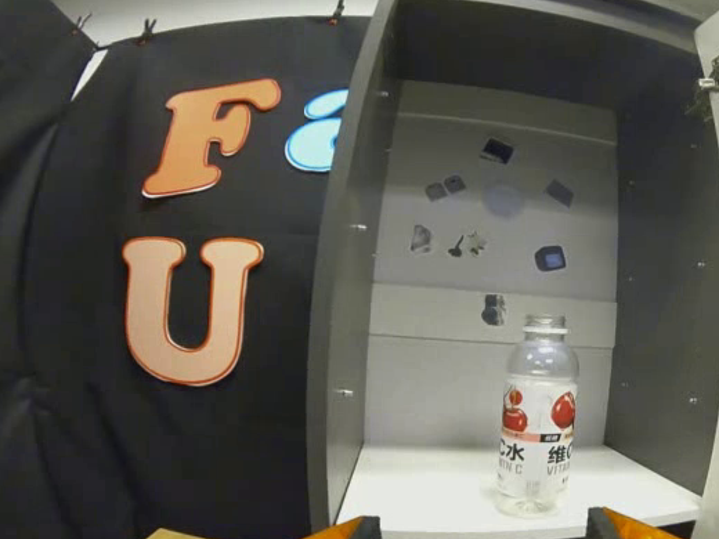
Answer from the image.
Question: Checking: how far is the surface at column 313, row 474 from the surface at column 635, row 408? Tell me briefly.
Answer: 42.6 cm or so.

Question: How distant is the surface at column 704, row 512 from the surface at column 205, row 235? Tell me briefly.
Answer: It's about 92.9 cm.

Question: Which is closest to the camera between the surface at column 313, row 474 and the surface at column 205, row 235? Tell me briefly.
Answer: The surface at column 313, row 474 is closer.

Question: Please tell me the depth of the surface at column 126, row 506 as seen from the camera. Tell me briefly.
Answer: About 77.2 cm.

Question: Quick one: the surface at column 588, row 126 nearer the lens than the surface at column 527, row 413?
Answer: No.

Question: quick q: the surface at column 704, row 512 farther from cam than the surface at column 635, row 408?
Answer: No.

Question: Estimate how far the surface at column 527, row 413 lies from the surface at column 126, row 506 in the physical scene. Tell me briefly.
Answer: I'd say 94.8 cm.

